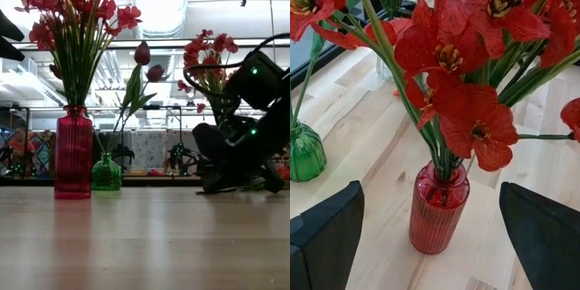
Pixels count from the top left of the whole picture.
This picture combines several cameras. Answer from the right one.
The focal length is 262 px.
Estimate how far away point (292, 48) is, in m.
2.181
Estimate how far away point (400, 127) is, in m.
0.444
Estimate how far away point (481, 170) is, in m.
0.392
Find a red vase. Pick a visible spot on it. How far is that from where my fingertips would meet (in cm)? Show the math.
Where the fingertips would meet: at (434, 193), depth ≈ 11.0 cm
Red vase: at (439, 211), depth ≈ 23.5 cm
Forward = object depth − fingertip depth = 23.5 − 11.0 = 12.5 cm
Right of the fingertips ≈ 1.6 cm
Down from the fingertips ≈ 3.9 cm
Straight-line distance = √(forward² + right² + down²) = √(12.5² + 1.6² + 3.9²) = 13.2 cm
